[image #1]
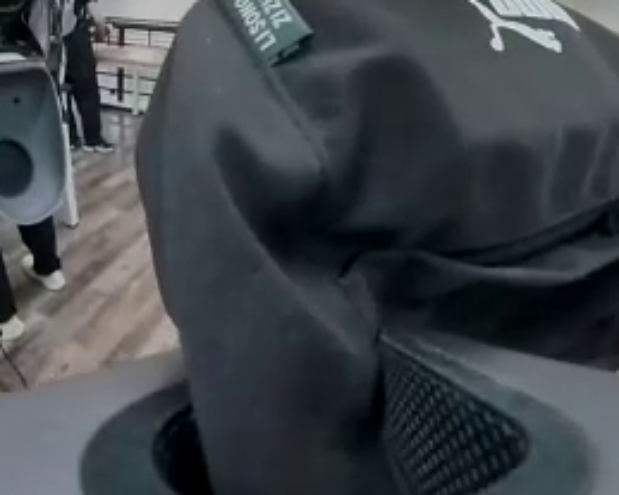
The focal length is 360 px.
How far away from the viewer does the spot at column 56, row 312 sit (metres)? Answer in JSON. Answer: {"answer_m": 1.32}
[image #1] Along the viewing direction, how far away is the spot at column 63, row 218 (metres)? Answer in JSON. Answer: {"answer_m": 1.77}
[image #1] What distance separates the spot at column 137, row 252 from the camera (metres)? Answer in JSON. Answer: {"answer_m": 1.72}
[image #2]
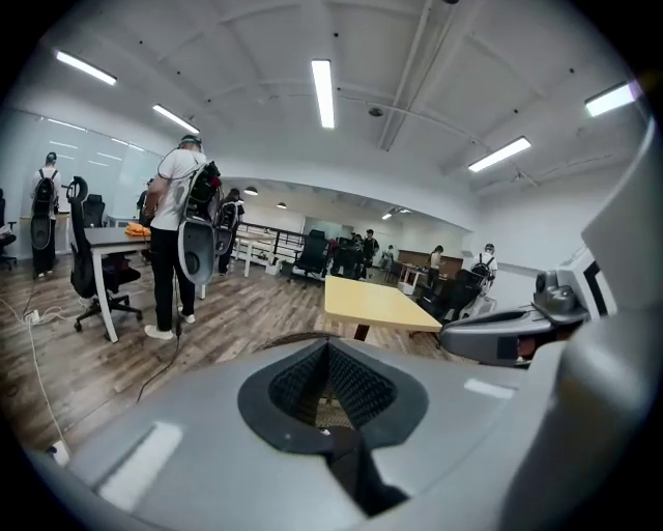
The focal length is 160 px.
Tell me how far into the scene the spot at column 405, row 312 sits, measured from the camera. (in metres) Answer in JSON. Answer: {"answer_m": 0.76}
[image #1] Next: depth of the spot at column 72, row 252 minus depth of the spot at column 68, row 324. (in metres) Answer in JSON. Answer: {"answer_m": 0.33}
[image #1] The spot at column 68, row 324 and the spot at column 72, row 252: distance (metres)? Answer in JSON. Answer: {"answer_m": 0.48}
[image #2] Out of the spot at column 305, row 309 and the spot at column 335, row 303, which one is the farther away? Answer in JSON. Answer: {"answer": "spot at column 305, row 309"}
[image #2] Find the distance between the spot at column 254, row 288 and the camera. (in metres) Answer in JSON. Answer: {"answer_m": 2.30}
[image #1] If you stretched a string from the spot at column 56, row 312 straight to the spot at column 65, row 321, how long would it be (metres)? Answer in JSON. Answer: {"answer_m": 0.07}
